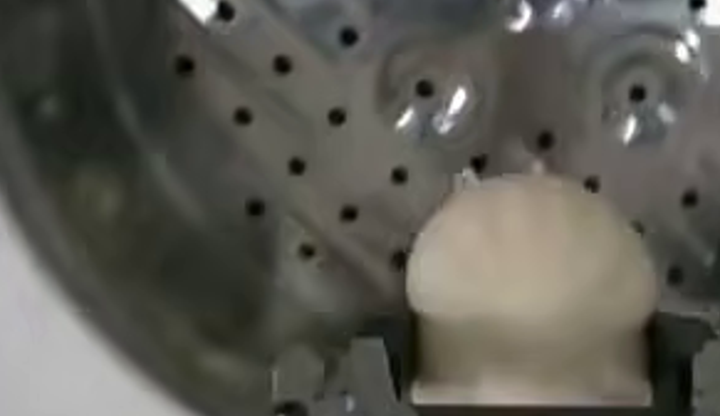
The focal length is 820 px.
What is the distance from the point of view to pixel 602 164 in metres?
0.276

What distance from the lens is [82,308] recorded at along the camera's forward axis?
0.232 m

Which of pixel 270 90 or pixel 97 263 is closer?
pixel 97 263

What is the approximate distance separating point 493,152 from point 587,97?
3.7 cm

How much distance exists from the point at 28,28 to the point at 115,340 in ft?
0.285

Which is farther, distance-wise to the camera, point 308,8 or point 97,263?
point 308,8

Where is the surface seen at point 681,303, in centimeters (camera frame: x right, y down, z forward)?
(11.7, 3.5, 28.8)

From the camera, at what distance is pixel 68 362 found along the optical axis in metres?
0.522

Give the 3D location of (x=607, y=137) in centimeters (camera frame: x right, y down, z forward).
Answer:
(8.5, -2.4, 27.2)

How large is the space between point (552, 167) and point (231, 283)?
11.6cm

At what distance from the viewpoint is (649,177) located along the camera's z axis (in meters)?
0.275

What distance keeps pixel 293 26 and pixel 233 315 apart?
9.5 centimetres

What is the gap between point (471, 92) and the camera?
27.3 centimetres

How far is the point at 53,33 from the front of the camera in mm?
246

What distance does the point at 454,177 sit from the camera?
0.286 m

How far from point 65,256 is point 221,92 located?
0.077 metres

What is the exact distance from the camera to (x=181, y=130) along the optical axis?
0.927ft

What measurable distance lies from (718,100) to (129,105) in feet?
0.637

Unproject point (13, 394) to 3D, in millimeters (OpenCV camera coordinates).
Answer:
(-202, 109, 535)

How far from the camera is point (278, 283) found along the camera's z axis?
0.300m
